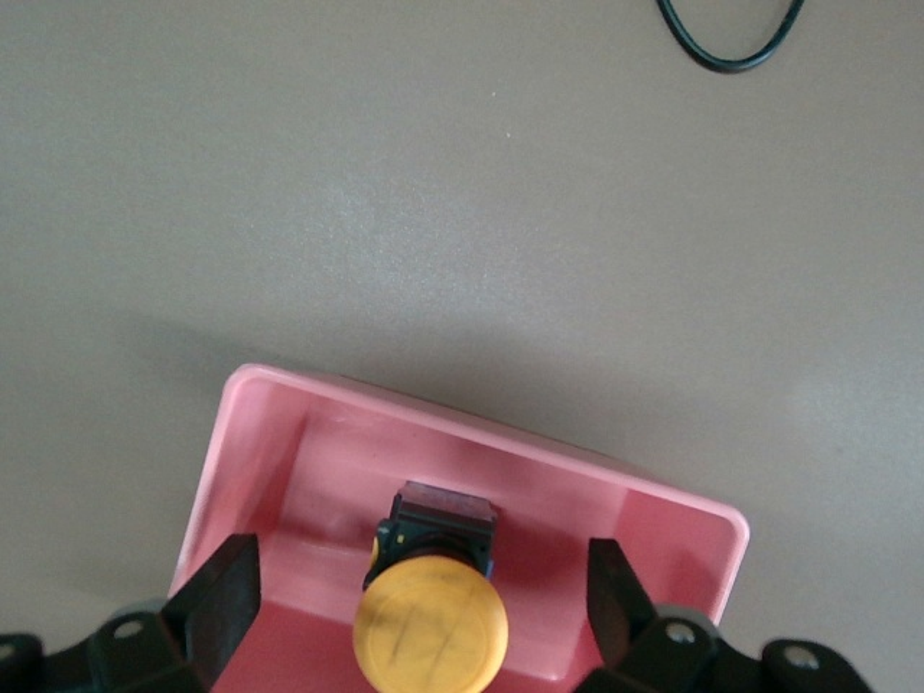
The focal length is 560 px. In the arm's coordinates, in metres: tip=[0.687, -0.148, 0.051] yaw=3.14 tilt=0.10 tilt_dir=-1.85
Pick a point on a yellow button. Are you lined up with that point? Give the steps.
Yellow button: at (430, 620)
Going straight down, the gripper lands at: (428, 552)
Error right in the image ≈ 0.001 m
Error up in the image ≈ -0.006 m
Image right, in the arm's axes = (cos(yaw), sin(yaw)) = (cos(3.14), sin(3.14)) = (-1.000, 0.002)
Image up, in the arm's axes = (-sin(yaw), cos(yaw)) = (-0.002, -1.000)
Move = error right × image right + error up × image up = 0.001 × (-1.000, 0.002) + (-0.006) × (-0.002, -1.000) = (-0.001, 0.006) m
Goal = tip + move = (0.687, -0.148) + (-0.001, 0.006) = (0.686, -0.142) m
Length of the move = √((-0.001)² + 0.006²) = 0.006 m
Lined up (within 0.02 m)? 0.006 < 0.02, so yes
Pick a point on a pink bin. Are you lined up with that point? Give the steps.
Pink bin: at (312, 454)
Going straight down, the gripper lands at: (428, 552)
Error right in the image ≈ -0.046 m
Error up in the image ≈ 0.019 m
Image right, in the arm's axes = (cos(yaw), sin(yaw)) = (cos(3.14), sin(3.14)) = (-1.000, 0.002)
Image up, in the arm's axes = (-sin(yaw), cos(yaw)) = (-0.002, -1.000)
Move = error right × image right + error up × image up = -0.046 × (-1.000, 0.002) + 0.019 × (-0.002, -1.000) = (0.046, -0.019) m
Goal = tip + move = (0.687, -0.148) + (0.046, -0.019) = (0.733, -0.167) m
Length of the move = √(0.046² + (-0.019)²) = 0.050 m
Lined up (within 0.02 m)? 0.050 ≥ 0.02, so no
